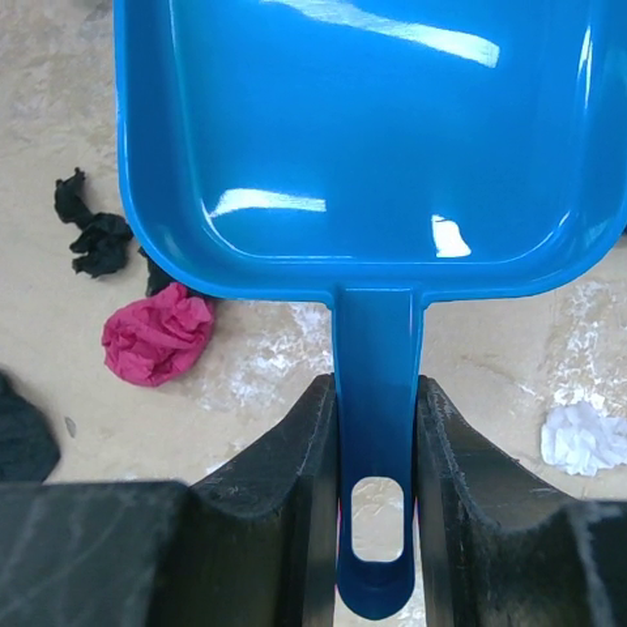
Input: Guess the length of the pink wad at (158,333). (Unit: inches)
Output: My estimate is 2.8 in.
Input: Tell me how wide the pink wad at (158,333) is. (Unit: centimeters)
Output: I'd estimate 4.9 cm.
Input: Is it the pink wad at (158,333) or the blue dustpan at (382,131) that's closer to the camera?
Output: The blue dustpan, it seems.
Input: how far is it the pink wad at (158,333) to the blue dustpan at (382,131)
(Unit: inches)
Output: 9.1 in
